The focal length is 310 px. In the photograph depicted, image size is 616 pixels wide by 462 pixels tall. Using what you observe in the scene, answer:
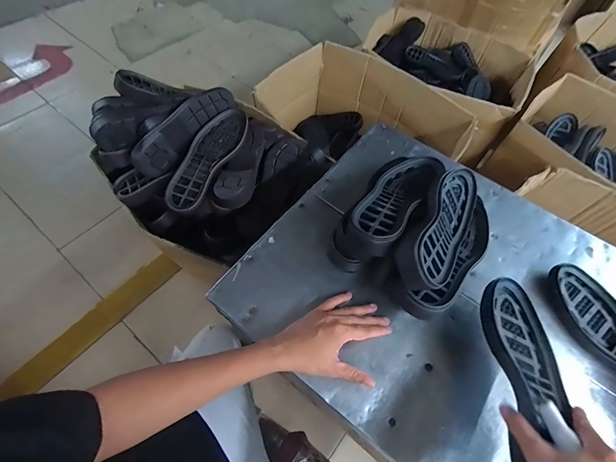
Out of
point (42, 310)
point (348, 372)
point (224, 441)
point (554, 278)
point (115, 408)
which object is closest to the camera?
point (115, 408)

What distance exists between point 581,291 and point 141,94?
3.084ft

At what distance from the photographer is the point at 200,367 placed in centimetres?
36.0

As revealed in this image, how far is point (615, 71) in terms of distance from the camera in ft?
4.457

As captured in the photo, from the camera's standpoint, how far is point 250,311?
0.447 m

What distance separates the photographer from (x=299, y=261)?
0.486 m

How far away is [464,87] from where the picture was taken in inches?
48.32

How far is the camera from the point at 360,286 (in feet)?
1.601

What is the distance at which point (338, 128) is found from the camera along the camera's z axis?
126.8 cm

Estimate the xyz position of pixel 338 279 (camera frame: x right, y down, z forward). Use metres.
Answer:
(0.047, 0.075, 0.482)

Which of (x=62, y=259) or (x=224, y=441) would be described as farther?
(x=62, y=259)

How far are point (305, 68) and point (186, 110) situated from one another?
0.583 m

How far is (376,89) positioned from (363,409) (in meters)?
1.078

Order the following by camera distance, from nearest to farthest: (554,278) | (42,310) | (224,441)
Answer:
(224,441), (554,278), (42,310)

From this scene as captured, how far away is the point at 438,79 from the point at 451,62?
0.074m

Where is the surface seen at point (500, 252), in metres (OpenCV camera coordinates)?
(0.326, 0.036, 0.530)

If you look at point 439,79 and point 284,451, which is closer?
point 284,451

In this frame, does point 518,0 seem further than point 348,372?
Yes

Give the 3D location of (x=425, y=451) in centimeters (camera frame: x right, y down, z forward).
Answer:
(14.3, 26.7, 38.0)

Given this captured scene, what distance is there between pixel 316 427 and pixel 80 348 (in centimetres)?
79.6

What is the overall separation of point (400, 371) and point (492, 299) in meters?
0.156

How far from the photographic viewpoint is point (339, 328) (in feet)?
1.275

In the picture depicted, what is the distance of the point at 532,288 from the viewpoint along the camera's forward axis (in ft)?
1.647
